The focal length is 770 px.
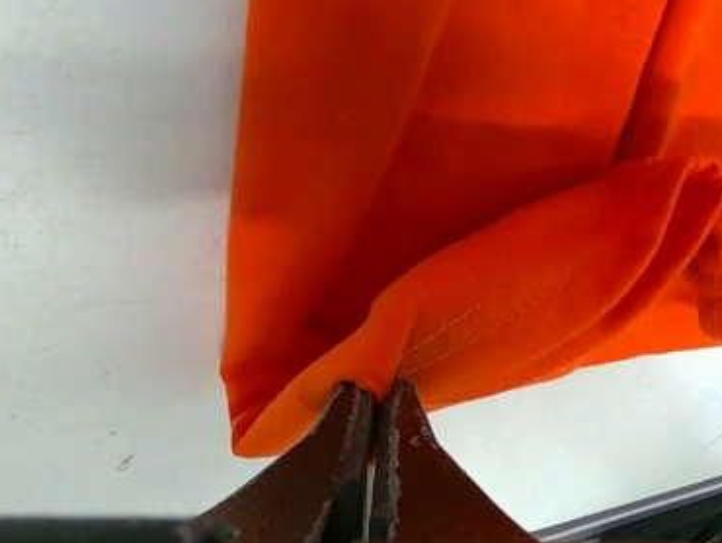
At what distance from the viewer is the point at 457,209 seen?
7.78 inches

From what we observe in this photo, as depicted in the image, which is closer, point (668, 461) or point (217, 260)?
point (217, 260)

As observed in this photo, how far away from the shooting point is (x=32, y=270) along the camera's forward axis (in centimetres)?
17.2

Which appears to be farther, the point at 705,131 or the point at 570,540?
the point at 570,540

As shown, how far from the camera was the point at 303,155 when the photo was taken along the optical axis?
6.75 inches

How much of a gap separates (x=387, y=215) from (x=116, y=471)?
109mm

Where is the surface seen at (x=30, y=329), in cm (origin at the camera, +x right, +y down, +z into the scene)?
(-7.6, 1.4, 18.1)

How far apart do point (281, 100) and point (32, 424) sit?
10.7cm

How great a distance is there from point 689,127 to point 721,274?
0.148ft

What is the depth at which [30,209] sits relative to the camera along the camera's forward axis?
163 millimetres

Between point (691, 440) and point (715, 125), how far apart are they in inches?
8.02

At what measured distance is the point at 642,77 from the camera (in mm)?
196

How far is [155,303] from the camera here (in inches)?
7.48

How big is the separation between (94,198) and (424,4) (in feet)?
0.263

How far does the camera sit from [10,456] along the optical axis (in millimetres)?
203

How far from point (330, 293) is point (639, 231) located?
78 mm

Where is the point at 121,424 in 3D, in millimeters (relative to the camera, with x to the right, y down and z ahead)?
(-65, 42, 212)

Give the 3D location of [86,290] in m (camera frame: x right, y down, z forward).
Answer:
(-0.063, 0.004, 0.180)

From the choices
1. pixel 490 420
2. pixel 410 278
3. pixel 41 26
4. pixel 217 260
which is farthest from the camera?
pixel 490 420

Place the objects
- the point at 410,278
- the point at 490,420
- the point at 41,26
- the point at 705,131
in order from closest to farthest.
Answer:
the point at 41,26 < the point at 410,278 < the point at 705,131 < the point at 490,420

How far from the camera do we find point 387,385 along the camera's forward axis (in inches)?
5.38

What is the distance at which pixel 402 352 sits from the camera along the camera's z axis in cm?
15.0
